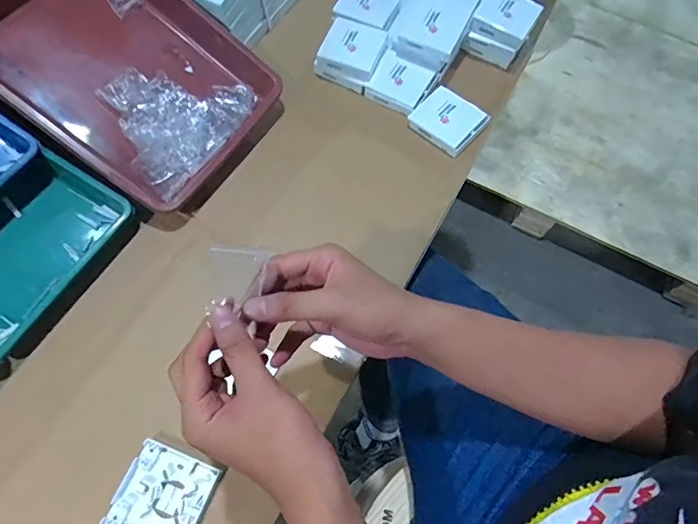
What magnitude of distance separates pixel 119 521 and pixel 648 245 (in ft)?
4.923

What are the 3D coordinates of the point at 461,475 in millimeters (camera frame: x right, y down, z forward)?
(111, 211, 455)

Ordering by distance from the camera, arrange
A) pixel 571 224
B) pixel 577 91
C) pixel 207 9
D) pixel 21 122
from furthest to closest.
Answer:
pixel 577 91
pixel 571 224
pixel 207 9
pixel 21 122

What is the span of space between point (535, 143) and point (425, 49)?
920mm

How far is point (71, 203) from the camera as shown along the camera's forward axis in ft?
1.912

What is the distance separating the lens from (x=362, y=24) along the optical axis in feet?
2.256

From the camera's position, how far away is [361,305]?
343mm

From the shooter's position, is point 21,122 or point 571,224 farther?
point 571,224

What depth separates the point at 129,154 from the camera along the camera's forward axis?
0.595 meters

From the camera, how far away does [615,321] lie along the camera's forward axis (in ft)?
5.361

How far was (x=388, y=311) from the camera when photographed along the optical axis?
35.2 centimetres

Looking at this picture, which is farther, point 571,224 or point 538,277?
point 538,277

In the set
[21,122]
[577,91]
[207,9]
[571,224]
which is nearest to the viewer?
[21,122]

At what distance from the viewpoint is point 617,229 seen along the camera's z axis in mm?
1384

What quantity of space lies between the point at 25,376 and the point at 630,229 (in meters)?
1.525

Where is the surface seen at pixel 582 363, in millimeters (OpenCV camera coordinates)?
(193, 84, 381)

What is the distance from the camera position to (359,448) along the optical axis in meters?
1.017

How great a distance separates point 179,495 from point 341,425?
0.694 m

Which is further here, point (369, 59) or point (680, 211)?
point (680, 211)

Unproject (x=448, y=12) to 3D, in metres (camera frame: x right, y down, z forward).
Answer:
(0.145, -0.362, 0.671)

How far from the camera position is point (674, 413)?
36.1 centimetres

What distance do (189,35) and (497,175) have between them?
40.28 inches

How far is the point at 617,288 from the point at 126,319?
1502 mm
